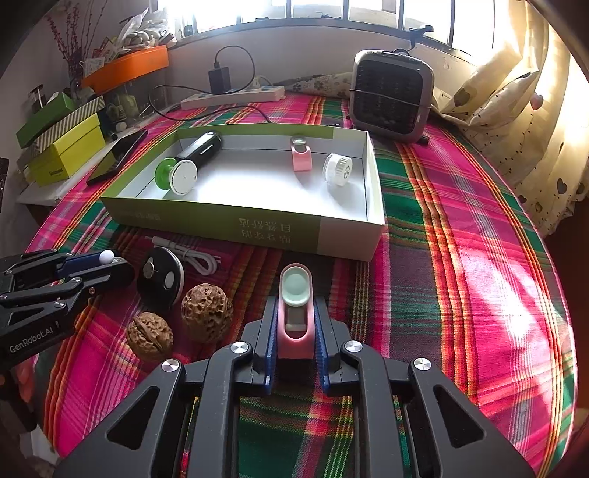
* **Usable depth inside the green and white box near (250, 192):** 4 cm
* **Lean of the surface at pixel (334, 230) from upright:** 1 degree
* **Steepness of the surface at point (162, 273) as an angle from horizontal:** 23 degrees
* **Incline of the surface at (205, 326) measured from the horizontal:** 49 degrees
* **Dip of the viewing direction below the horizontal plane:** 49 degrees
